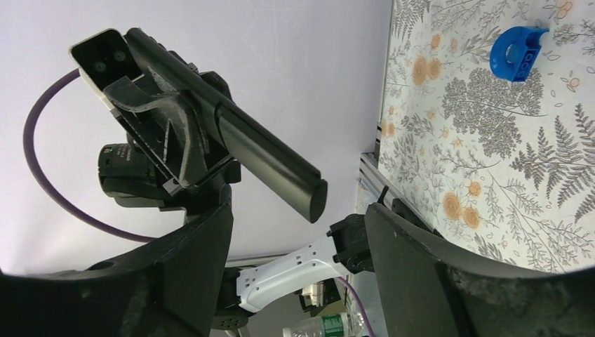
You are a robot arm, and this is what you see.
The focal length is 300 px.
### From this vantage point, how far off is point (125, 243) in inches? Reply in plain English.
I'd say 30.7 inches.

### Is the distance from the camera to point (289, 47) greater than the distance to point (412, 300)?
Yep

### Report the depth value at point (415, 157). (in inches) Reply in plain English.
Its depth is about 20.5 inches.

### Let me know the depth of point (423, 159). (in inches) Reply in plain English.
19.6 inches or so.

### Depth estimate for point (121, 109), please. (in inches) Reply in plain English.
Roughly 9.0 inches from the viewpoint.

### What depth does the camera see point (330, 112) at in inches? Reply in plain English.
I'd estimate 28.6 inches.

